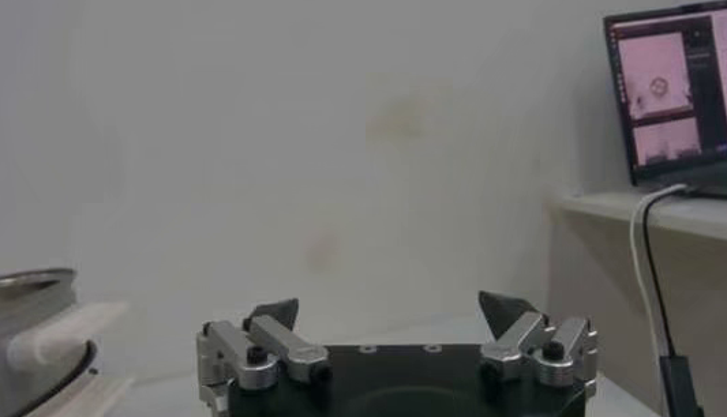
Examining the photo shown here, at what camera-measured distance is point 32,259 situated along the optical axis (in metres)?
0.651

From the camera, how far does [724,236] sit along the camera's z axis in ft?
1.470

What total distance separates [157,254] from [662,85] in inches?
32.29

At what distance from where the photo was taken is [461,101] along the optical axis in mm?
720

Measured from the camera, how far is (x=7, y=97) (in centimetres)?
61.8

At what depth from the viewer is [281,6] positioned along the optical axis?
25.96 inches

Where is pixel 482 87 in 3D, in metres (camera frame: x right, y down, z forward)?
(0.193, -0.196, 0.723)

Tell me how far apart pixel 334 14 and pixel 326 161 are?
222 mm

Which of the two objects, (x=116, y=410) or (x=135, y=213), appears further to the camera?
(x=135, y=213)

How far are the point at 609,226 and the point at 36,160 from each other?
3.007ft

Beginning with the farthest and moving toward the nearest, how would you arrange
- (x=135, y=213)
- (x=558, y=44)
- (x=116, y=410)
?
(x=558, y=44)
(x=135, y=213)
(x=116, y=410)

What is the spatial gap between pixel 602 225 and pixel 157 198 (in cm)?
73.4

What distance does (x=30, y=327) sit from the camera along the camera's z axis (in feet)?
1.035

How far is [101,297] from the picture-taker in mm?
664

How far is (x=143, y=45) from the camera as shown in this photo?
0.636 meters

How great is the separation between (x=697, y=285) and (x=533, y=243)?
298 mm

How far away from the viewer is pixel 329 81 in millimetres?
682

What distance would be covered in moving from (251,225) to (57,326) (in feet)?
1.229

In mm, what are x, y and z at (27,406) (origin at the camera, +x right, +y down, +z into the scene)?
(-229, 135, 309)

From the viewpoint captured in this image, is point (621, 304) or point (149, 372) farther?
point (621, 304)

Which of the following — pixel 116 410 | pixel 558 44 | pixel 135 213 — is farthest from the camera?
pixel 558 44

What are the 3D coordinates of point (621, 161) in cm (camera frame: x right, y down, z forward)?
(45.3, -8.3, 77.8)

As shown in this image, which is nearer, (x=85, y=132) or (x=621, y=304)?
(x=85, y=132)
